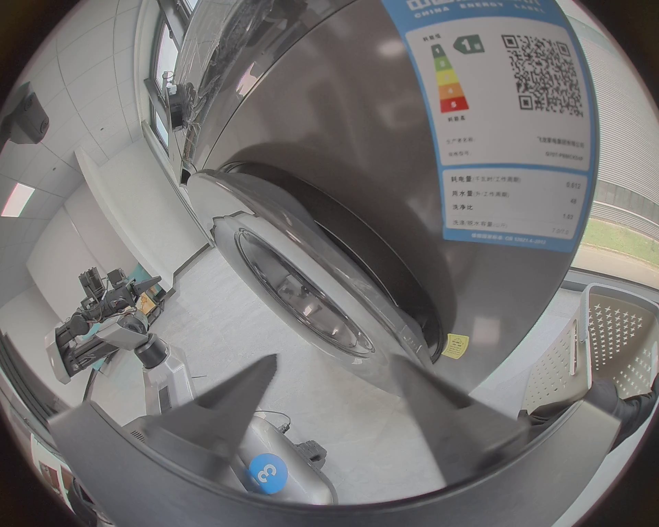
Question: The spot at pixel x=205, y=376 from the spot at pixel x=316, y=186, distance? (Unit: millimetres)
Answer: approximately 1223mm

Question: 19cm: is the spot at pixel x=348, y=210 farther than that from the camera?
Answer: no

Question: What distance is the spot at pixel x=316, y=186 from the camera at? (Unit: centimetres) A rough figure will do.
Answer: approximately 11cm

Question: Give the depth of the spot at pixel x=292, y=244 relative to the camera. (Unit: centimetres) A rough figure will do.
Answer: approximately 9cm

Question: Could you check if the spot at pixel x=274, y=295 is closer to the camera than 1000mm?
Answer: yes

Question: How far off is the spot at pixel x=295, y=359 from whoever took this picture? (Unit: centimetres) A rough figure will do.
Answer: approximately 72cm

